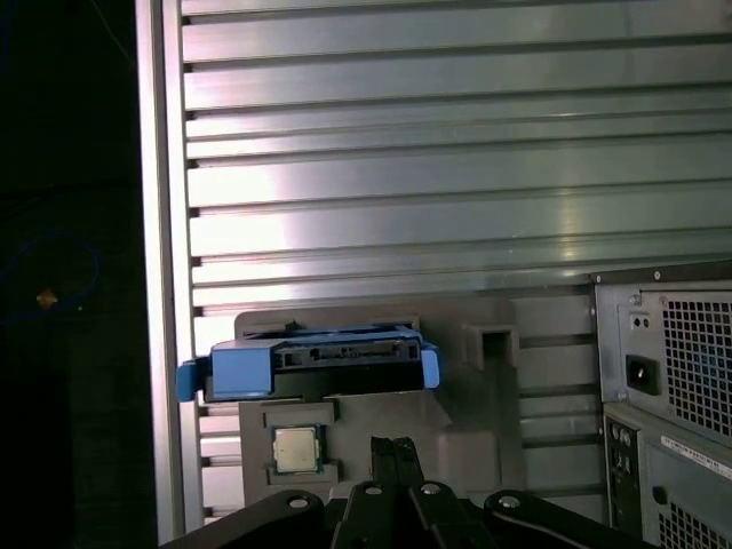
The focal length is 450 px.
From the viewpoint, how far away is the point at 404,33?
0.36 metres

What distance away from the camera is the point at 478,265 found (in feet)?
1.18

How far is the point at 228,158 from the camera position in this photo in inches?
14.36

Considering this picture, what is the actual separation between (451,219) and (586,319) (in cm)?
13.4

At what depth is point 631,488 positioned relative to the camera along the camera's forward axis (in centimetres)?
31.1

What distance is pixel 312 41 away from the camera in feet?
1.20

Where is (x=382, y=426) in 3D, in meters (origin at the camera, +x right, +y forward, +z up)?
(0.013, 0.350, -0.113)

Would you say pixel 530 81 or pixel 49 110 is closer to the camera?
pixel 530 81

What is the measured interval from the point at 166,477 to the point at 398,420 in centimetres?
18.9

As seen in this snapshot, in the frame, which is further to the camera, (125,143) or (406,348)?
(125,143)

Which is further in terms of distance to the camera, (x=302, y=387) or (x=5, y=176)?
(x=5, y=176)

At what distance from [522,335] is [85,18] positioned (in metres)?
1.43

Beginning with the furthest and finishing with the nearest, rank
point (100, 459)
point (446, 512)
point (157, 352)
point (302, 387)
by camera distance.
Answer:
point (100, 459), point (157, 352), point (302, 387), point (446, 512)

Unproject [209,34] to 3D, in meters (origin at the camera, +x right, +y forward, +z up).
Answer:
(-0.127, 0.366, 0.200)

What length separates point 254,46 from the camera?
14.36 inches

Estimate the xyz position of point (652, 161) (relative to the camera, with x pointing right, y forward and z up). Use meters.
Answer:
(0.232, 0.362, 0.095)

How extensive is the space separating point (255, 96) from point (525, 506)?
351 mm

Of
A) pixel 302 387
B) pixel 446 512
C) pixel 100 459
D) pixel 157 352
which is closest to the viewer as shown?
pixel 446 512

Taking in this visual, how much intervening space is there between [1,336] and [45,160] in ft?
1.57

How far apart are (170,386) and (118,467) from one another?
1.03 m

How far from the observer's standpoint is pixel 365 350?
0.678ft

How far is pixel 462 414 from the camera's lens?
35.1cm

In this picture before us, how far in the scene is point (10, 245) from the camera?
1181mm
